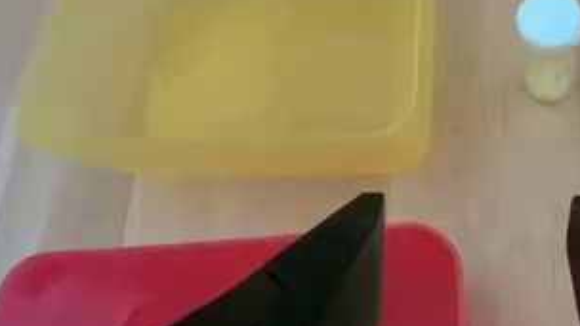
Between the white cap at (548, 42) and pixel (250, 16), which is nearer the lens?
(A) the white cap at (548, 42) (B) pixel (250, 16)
(A)

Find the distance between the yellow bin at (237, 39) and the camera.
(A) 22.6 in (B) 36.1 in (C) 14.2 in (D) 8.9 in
(C)

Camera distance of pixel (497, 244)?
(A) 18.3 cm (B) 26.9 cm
(B)

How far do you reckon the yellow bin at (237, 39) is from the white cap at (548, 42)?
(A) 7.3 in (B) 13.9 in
(A)

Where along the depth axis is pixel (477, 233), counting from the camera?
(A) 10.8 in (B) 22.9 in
(A)

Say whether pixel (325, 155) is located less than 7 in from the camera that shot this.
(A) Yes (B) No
(B)

